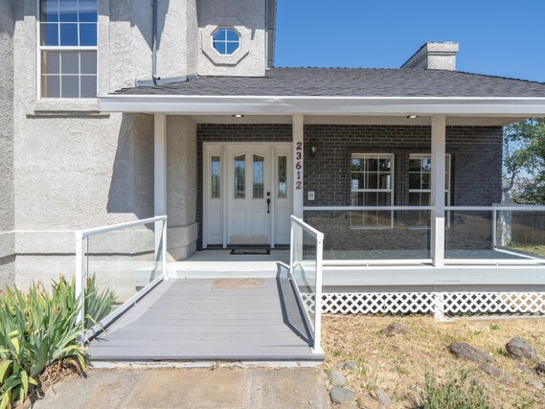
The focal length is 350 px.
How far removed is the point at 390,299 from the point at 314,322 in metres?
2.59

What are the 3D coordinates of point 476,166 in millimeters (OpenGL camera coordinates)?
(4842, 909, -8281)

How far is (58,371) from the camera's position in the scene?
335 centimetres

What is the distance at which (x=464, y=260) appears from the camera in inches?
233

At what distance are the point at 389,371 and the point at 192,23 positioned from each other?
7.14 m

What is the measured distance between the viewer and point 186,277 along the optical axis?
19.9ft

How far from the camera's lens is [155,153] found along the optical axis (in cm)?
598

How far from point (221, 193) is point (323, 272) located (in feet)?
11.9

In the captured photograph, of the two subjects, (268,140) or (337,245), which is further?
(268,140)

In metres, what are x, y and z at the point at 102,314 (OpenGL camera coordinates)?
(-2.08, -1.35, -4.22)

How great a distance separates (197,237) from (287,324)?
4181mm

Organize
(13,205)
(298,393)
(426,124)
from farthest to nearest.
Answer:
(426,124), (13,205), (298,393)

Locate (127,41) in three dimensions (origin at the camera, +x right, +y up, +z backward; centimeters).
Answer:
(-262, 295, -624)

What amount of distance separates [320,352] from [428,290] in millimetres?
3056

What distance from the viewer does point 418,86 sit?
6.35 m

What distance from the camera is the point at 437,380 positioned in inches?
147

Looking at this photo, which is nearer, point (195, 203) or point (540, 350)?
point (540, 350)

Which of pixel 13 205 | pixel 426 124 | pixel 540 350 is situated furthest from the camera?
pixel 426 124

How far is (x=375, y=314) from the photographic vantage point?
19.2ft

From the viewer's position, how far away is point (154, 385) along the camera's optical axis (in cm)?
327

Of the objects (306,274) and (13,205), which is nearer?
(306,274)

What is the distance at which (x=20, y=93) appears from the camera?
20.2 ft

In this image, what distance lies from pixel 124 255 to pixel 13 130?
3.73 metres
